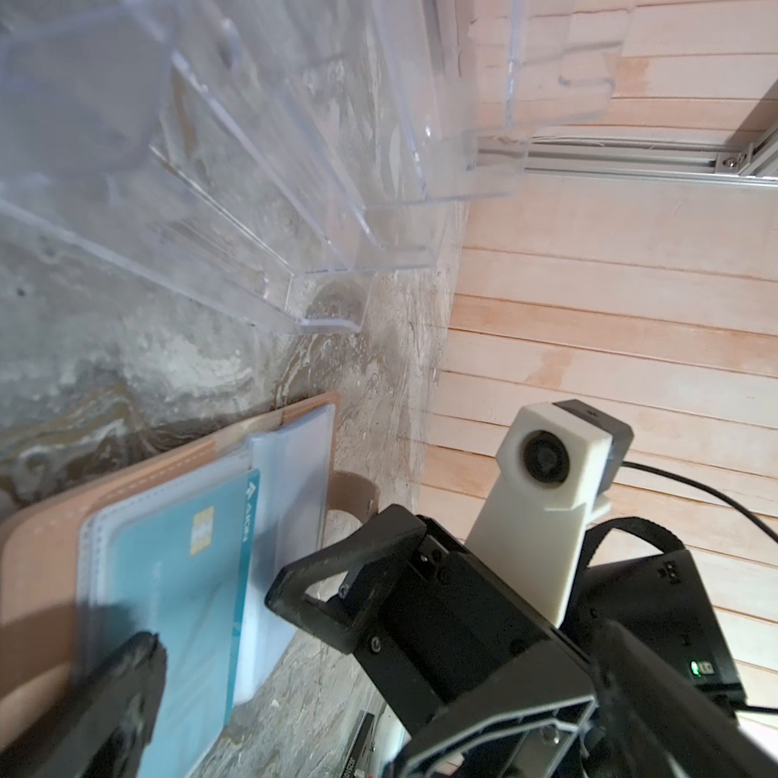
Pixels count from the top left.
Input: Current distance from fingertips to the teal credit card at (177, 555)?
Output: 0.054 metres
